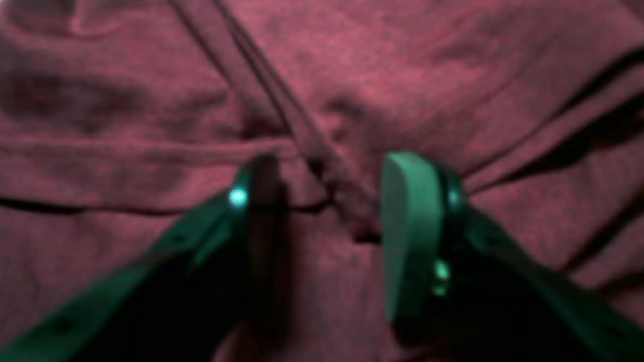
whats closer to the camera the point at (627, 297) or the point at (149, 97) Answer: point at (627, 297)
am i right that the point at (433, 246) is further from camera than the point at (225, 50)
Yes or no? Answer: no
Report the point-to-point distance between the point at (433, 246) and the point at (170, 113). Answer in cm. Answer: 11
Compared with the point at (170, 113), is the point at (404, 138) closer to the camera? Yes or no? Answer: yes
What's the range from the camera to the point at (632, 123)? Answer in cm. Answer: 11
